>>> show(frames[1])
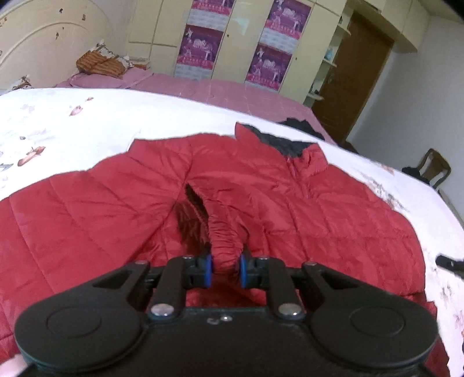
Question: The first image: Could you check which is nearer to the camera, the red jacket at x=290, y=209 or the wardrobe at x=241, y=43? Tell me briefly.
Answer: The red jacket is closer to the camera.

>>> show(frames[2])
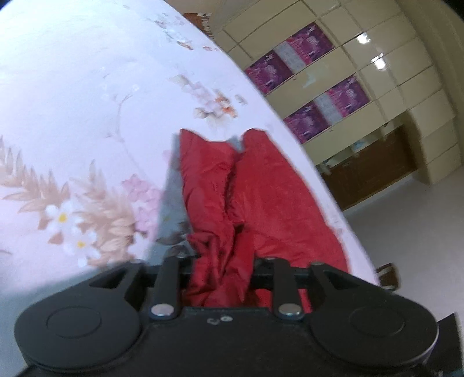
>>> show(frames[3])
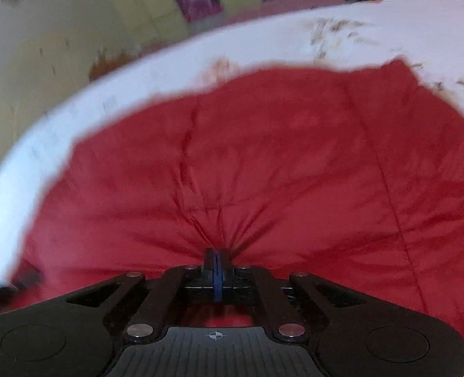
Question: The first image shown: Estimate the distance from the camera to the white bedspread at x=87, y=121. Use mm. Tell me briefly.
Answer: 290 millimeters.

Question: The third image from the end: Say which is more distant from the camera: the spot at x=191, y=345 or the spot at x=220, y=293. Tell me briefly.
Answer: I'd go with the spot at x=220, y=293.

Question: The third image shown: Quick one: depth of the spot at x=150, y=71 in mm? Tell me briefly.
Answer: The camera is 561 millimeters from the spot at x=150, y=71.

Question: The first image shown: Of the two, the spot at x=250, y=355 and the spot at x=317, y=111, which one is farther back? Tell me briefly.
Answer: The spot at x=317, y=111 is more distant.

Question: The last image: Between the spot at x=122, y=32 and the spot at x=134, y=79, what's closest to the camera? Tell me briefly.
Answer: The spot at x=134, y=79, it seems.

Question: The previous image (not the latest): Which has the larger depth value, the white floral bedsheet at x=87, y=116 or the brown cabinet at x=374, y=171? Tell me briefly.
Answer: The brown cabinet, by depth.

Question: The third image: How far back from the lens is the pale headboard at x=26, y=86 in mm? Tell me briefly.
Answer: It's about 1049 millimeters away.

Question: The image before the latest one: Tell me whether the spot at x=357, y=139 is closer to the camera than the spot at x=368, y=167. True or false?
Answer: True.

